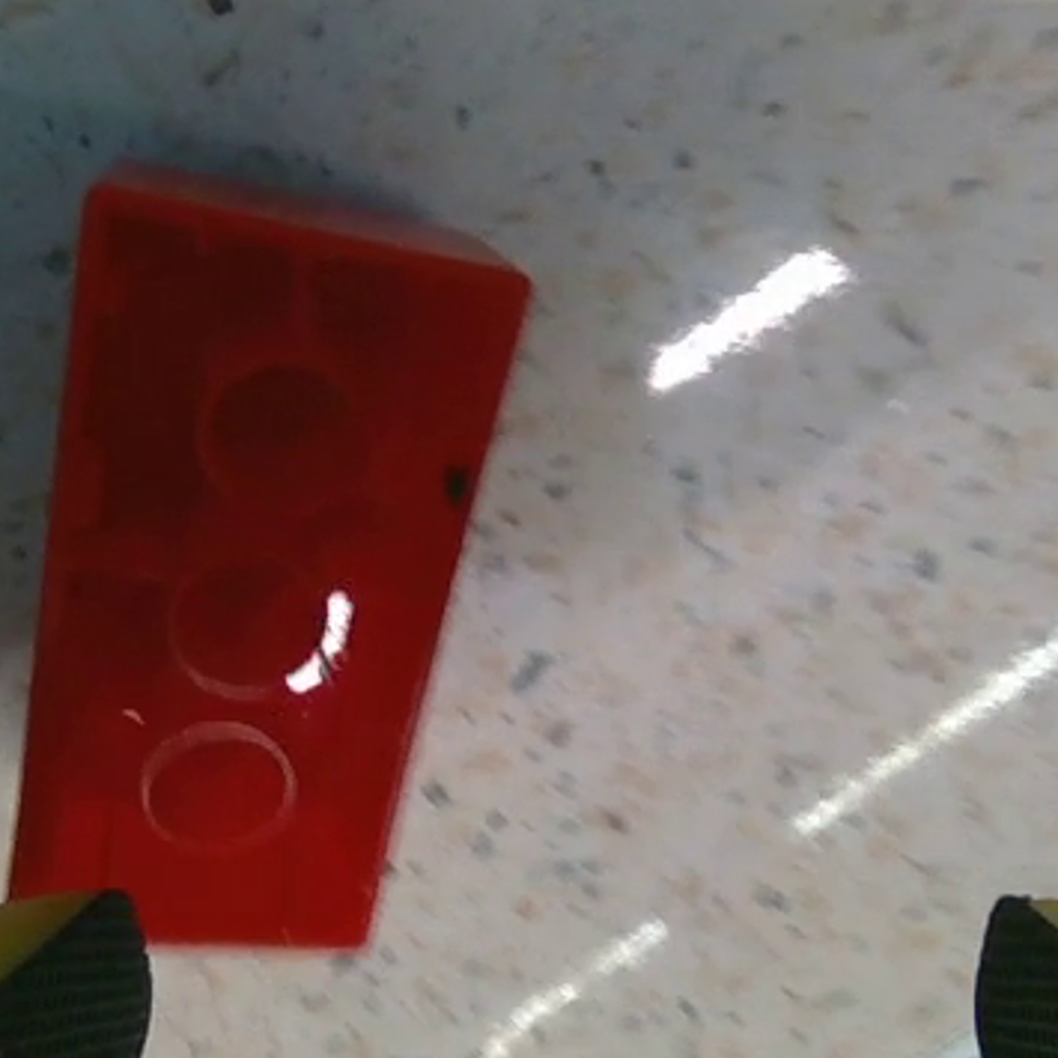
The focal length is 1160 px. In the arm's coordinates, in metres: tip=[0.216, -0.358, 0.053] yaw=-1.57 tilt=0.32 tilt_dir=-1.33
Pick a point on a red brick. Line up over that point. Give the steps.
Red brick: at (260, 606)
Going straight down, the gripper lands at: (457, 714)
Gap right in the image ≈ -0.020 m
Gap up in the image ≈ 0.027 m
Image right, in the arm's axes = (cos(yaw), sin(yaw)) = (cos(-1.57), sin(-1.57)) = (0.001, -1.000)
Image up, in the arm's axes = (-sin(yaw), cos(yaw)) = (1.000, 0.001)
Move = gap right × image right + gap up × image up = -0.020 × (0.001, -1.000) + 0.027 × (1.000, 0.001) = (0.027, 0.020) m
Goal = tip + move = (0.216, -0.358) + (0.027, 0.020) = (0.243, -0.338) m
Distance to move = √(0.027² + 0.020²) = 0.034 m
Lined up already (within 0.02 m)? 0.034 ≥ 0.02, so no
